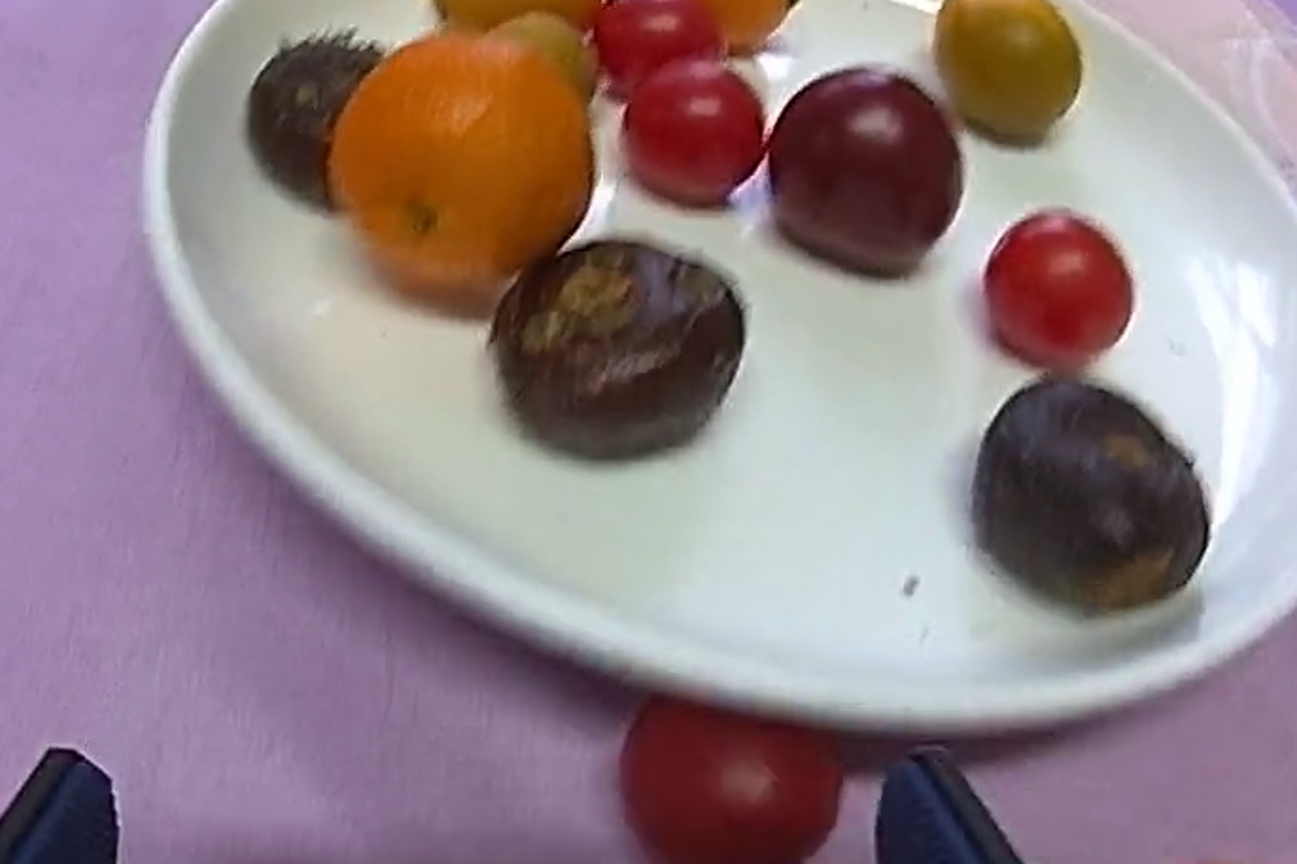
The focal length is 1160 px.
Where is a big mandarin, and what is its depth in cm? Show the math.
Position in the image: (464, 157)
Edge pixels: (360, 233), (567, 81)
Size in the image = √((567 - 360)² + (233 - 81)²) = 257 px
True size ≈ 4.4 cm
Depth = focal length × true size / size in the image = 1160 × 4.4 / 257 = 19.9 cm
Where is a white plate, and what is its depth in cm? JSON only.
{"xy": [789, 566], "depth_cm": 18.9}
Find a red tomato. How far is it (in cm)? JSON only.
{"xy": [1052, 276], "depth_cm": 20.6}
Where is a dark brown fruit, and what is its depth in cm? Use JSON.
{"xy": [1093, 515], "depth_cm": 16.7}
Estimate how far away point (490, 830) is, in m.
0.167
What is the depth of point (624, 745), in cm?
16.3
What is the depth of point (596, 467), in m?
0.199
